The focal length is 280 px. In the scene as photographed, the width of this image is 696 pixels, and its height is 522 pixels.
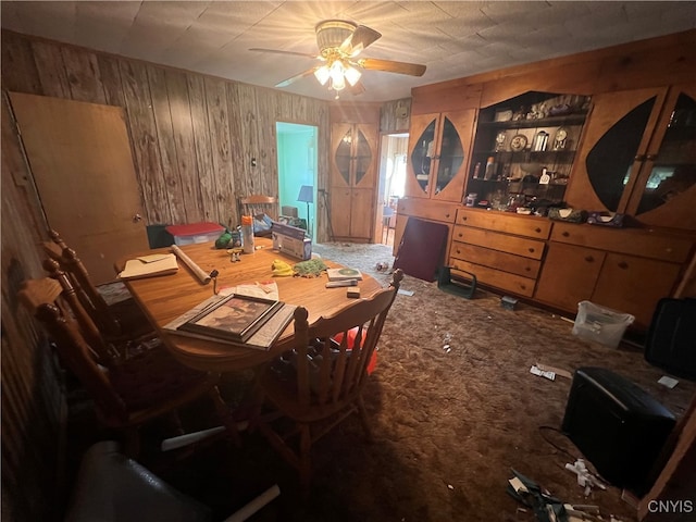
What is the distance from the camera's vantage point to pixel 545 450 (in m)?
1.45

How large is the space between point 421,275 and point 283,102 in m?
3.27

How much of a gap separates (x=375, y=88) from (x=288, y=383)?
12.7 ft

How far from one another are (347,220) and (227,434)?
4140 mm

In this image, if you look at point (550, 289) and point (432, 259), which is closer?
point (550, 289)

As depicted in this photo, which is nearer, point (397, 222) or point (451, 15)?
point (451, 15)

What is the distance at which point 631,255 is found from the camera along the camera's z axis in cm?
231

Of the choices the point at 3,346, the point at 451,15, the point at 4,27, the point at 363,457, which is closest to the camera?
the point at 3,346

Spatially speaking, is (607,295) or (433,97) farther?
(433,97)

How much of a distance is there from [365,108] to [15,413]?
195 inches

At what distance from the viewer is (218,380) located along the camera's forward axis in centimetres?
123

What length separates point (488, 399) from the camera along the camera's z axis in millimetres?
1759

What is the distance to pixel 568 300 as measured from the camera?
268 centimetres

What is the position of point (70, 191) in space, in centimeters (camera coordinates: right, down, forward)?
(-280, -70, 277)

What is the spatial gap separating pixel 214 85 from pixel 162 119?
80 centimetres

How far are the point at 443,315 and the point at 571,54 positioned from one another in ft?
8.73

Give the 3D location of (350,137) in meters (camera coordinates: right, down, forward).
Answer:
(0.05, -2.14, 4.77)

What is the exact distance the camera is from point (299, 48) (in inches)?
101

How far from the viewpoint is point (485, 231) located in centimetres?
316

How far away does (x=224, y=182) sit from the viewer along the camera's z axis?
3854 mm

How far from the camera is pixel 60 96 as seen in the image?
104 inches

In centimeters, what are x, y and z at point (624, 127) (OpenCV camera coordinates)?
(243, -117, 242)

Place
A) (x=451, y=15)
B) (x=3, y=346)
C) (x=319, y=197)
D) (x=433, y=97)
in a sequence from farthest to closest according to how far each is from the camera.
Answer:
(x=319, y=197) > (x=433, y=97) > (x=451, y=15) > (x=3, y=346)
